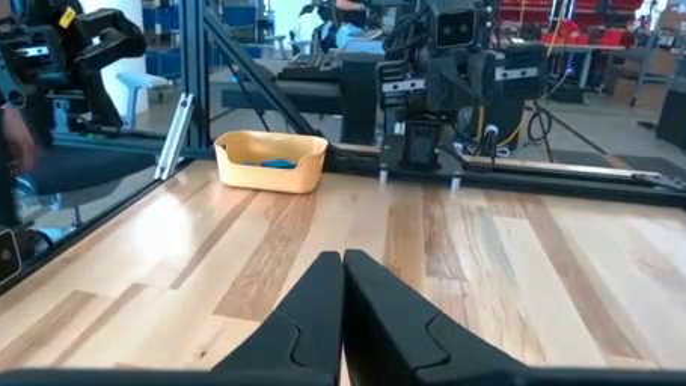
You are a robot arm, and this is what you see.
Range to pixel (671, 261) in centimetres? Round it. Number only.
57
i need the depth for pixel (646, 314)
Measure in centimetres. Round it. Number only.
46
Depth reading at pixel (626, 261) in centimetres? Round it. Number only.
56
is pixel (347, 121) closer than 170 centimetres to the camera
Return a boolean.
true
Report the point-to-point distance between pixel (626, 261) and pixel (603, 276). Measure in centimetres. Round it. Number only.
6
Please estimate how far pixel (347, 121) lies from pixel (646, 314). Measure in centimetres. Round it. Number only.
84
